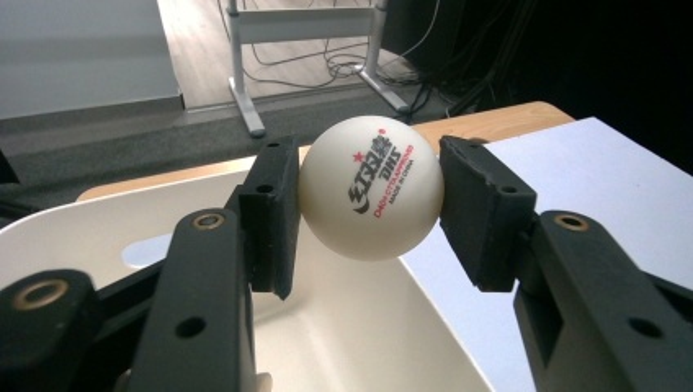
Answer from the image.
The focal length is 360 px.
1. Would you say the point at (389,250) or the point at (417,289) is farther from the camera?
The point at (417,289)
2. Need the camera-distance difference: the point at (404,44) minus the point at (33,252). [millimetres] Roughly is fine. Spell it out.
One thousand eight hundred eighty-seven millimetres
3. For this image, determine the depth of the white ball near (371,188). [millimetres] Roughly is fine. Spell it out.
One hundred one millimetres
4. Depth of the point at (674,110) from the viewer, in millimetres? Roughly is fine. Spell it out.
One thousand one hundred thirteen millimetres
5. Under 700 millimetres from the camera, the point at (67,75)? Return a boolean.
False
